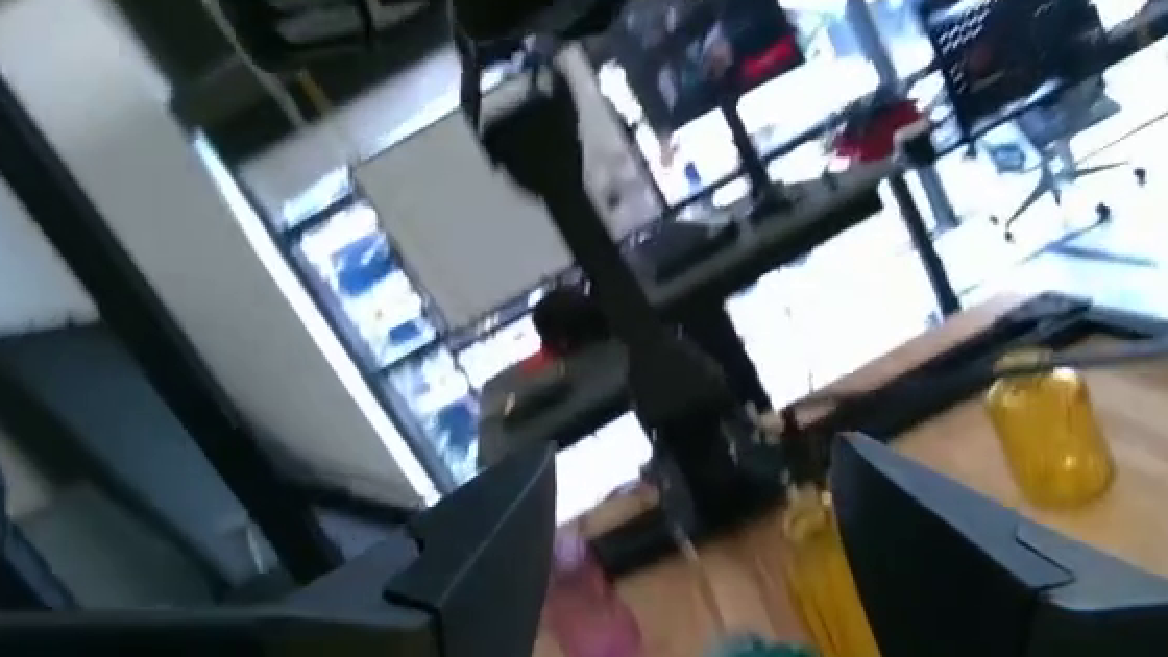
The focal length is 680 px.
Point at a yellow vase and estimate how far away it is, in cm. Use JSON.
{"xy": [1039, 403], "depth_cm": 43.5}
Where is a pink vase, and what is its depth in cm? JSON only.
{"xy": [589, 618], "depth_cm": 51.8}
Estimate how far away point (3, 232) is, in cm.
142.9
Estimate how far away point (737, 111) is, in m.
2.476
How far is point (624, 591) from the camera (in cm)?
61.6
